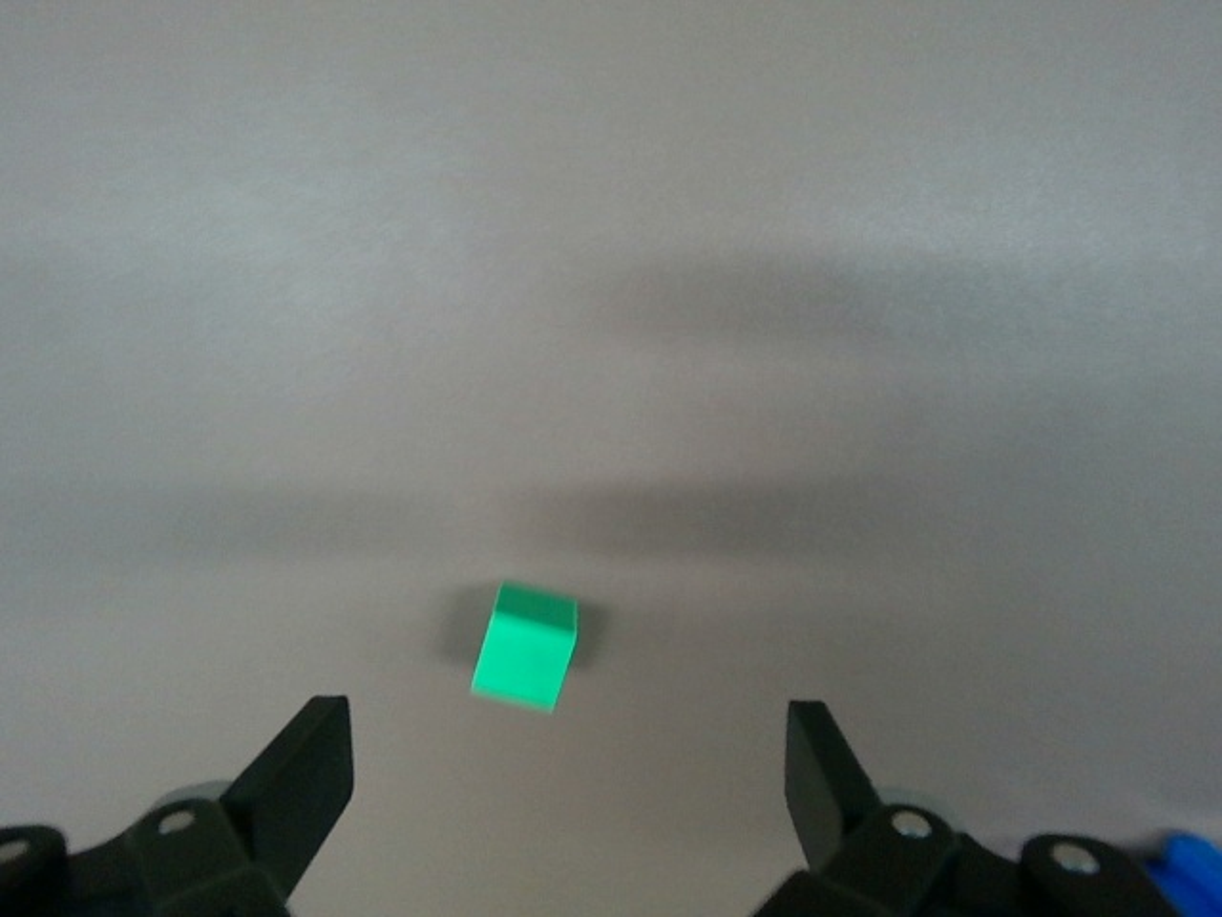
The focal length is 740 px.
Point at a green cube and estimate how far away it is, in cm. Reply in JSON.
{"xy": [531, 629], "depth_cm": 29.8}
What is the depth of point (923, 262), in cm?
29.5
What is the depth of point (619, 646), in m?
0.330
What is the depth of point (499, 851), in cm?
35.1
